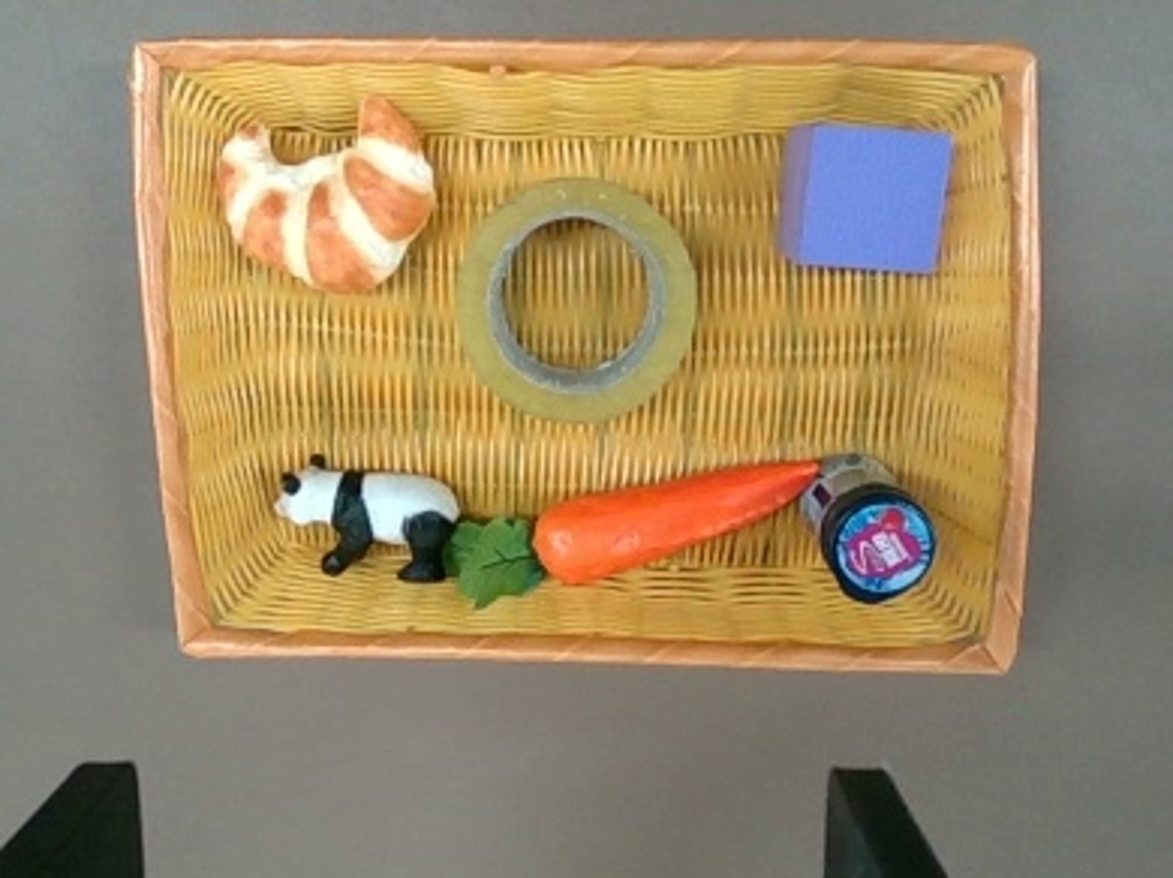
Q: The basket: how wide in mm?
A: 277
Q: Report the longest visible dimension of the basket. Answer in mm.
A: 399
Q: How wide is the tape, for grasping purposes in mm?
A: 112
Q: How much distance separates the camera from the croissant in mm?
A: 531
